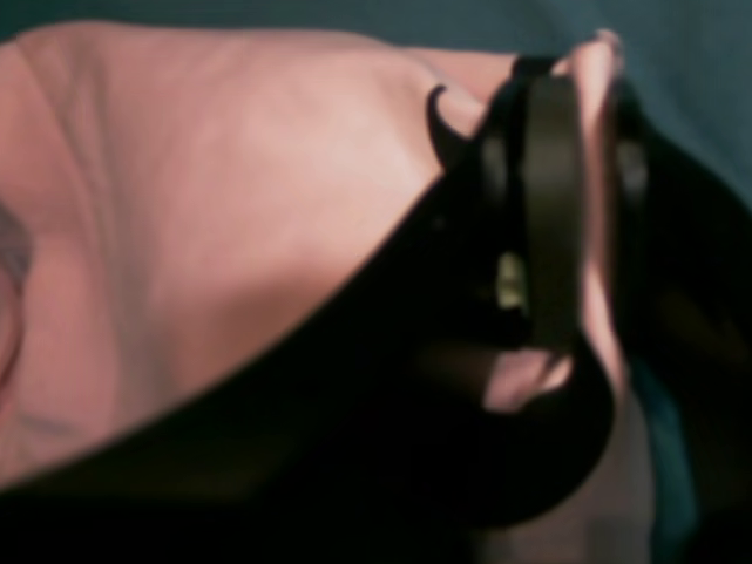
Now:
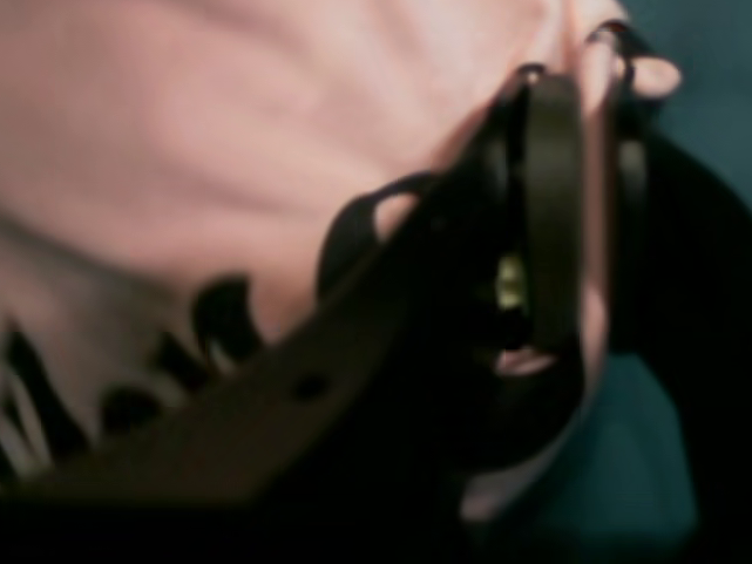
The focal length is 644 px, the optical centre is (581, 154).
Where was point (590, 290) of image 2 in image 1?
moved
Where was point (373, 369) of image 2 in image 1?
on the gripper
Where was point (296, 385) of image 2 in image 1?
on the gripper
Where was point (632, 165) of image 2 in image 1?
on the gripper
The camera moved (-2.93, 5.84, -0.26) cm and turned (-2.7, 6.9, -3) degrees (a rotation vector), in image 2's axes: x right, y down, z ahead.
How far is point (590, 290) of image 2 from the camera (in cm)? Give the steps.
Match in image 1: it moved, so can't triangulate
Depth by eye ≈ 9.5 cm
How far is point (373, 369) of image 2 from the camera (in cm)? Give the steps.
Match in image 1: it moves with the camera, so can't triangulate
Depth by eye ≈ 6.1 cm
